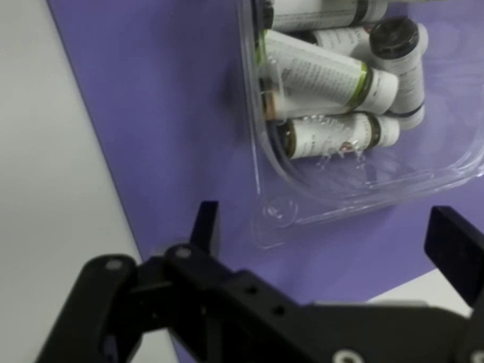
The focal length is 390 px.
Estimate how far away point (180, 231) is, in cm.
23.5
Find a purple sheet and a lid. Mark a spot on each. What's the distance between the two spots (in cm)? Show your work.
Purple sheet: at (147, 31), depth ≈ 20.2 cm
Lid: at (393, 38), depth ≈ 19.4 cm
Offset in the image plane ≈ 12.4 cm
Depth offset = 20.2 - 19.4 = 0.8 cm
Total distance = √(offset in the image plane² + depth offset²) = √(12.4² + 0.8²) = 12.4 cm
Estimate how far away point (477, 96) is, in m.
0.287
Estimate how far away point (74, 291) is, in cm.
9.7
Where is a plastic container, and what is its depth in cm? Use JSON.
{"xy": [315, 189], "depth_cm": 25.9}
